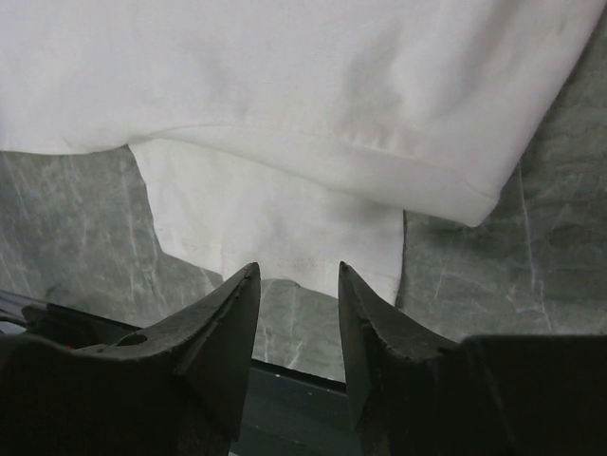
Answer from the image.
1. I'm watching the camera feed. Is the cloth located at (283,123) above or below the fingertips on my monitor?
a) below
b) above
b
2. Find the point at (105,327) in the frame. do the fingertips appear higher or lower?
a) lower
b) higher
b
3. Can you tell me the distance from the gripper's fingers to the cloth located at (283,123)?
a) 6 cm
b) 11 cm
a
